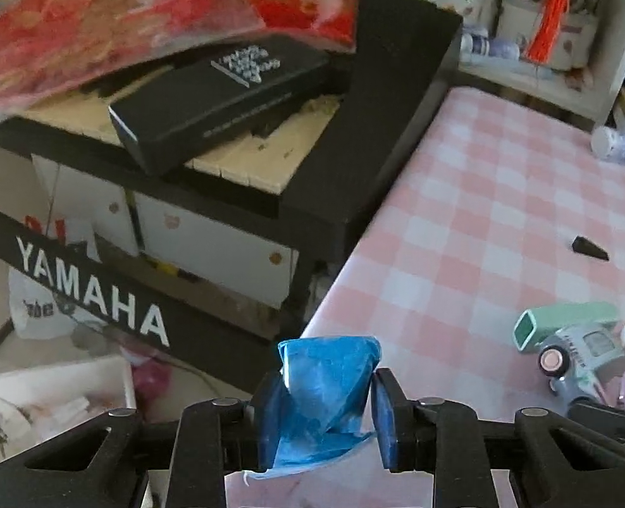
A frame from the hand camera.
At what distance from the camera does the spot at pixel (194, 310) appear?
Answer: Roughly 700 mm from the viewpoint.
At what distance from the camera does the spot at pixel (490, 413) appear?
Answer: Roughly 212 mm from the viewpoint.
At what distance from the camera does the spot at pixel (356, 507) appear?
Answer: Roughly 177 mm from the viewpoint.
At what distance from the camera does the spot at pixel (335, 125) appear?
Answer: Roughly 338 mm from the viewpoint.
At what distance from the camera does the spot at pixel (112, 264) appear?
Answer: Roughly 1135 mm from the viewpoint.
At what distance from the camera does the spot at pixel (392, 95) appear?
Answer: Roughly 362 mm from the viewpoint.
